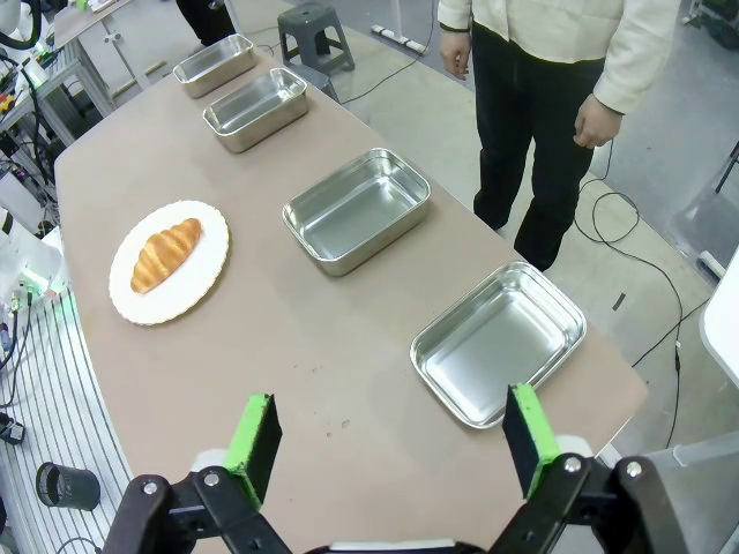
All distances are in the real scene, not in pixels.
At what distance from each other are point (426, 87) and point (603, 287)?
146.0 centimetres

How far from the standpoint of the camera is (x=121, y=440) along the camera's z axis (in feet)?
1.585

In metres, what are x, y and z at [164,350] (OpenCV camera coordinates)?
(-0.293, 0.092, 0.541)

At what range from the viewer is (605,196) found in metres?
1.628

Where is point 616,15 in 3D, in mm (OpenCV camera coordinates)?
(425, -467, 521)

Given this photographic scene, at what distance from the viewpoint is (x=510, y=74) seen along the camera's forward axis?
0.813 metres

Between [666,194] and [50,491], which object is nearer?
[50,491]

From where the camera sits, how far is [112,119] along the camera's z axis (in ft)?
2.814

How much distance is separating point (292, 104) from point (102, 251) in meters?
0.437

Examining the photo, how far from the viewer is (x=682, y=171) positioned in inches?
64.44

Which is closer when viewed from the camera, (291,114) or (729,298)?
(729,298)

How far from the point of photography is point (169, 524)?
3.28 inches

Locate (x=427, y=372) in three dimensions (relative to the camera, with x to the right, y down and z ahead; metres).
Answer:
(0.067, 0.100, 0.474)

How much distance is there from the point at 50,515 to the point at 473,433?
82.5 centimetres

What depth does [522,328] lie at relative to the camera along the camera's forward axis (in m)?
0.490

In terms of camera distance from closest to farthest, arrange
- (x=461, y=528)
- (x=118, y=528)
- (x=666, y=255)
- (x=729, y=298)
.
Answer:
(x=118, y=528) → (x=461, y=528) → (x=729, y=298) → (x=666, y=255)

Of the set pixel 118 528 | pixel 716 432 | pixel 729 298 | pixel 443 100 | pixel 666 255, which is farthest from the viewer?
pixel 443 100

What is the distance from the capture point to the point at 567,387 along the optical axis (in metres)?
0.450

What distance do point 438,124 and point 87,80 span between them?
1627 mm

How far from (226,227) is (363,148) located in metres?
0.257

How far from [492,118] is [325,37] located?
1.785 metres

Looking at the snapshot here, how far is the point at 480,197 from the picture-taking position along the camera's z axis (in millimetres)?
1440
